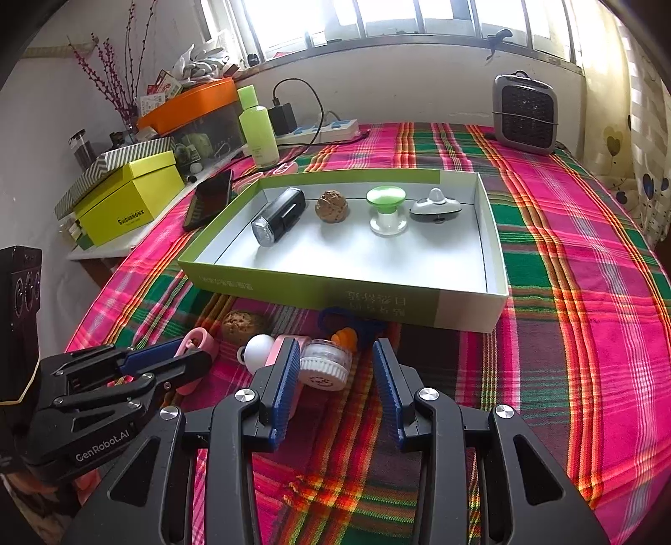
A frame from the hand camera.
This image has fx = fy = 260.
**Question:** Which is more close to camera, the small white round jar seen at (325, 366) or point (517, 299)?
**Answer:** The small white round jar seen at (325, 366) is nearer.

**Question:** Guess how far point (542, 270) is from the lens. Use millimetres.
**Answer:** Around 152 mm.

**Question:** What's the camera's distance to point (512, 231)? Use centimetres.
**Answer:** Estimated at 18.6 cm.

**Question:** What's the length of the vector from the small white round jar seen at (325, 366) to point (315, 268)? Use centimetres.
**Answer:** 9.9 cm or so.

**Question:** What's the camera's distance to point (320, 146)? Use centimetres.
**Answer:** Somewhere near 43.4 cm.

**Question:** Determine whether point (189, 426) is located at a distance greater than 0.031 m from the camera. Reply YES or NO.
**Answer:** YES

